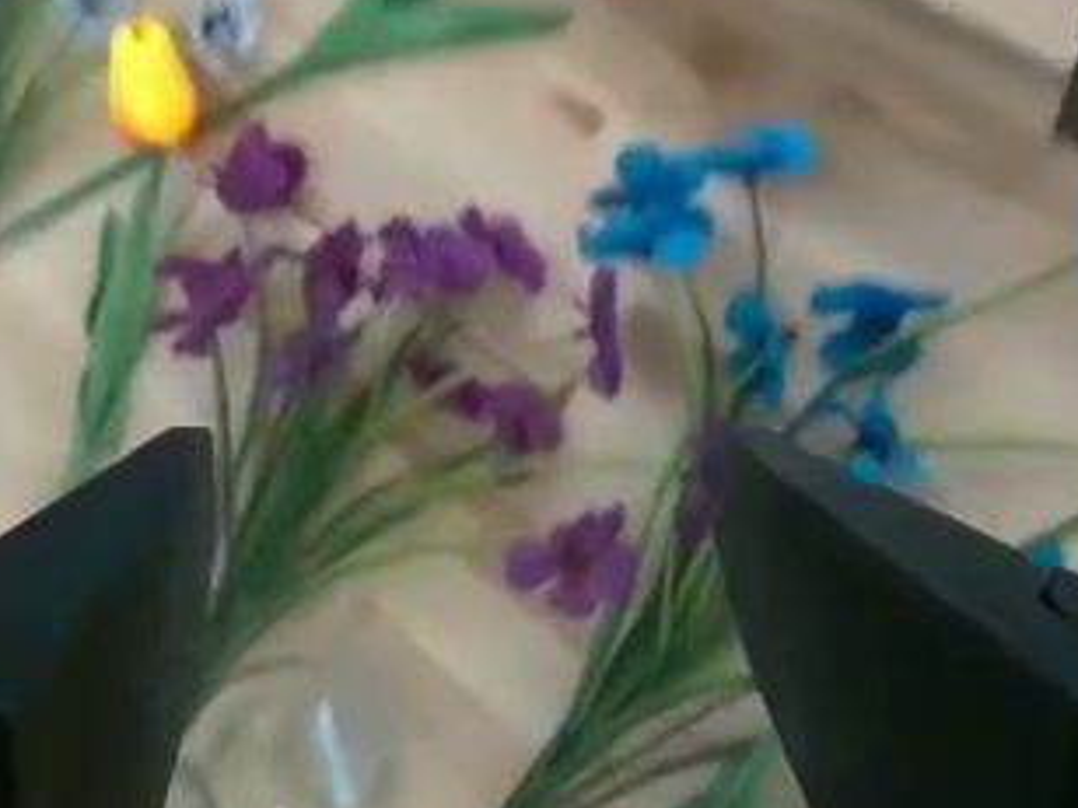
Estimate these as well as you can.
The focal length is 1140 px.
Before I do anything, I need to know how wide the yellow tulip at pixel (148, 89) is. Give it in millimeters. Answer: It's about 32 mm across.
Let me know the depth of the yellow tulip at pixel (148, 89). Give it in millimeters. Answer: Approximately 407 mm.
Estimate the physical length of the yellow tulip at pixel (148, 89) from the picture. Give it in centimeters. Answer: 4.8 cm.
